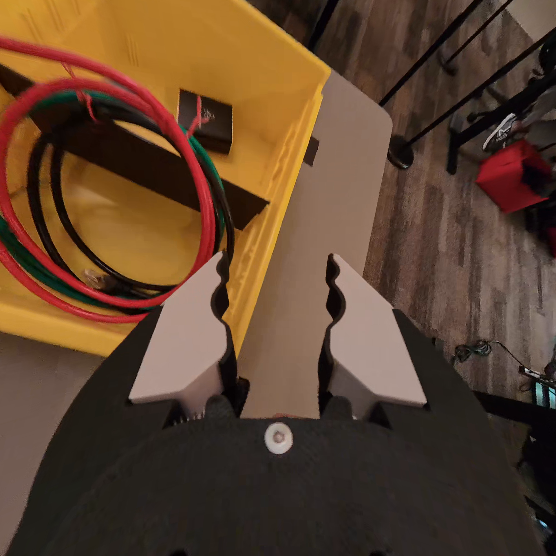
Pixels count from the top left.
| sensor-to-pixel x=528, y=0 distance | 285.1 cm |
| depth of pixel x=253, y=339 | 24.8 cm |
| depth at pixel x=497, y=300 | 168.6 cm |
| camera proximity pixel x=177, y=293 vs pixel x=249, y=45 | pixel x=177, y=293 |
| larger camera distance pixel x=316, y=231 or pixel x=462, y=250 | pixel x=462, y=250 |
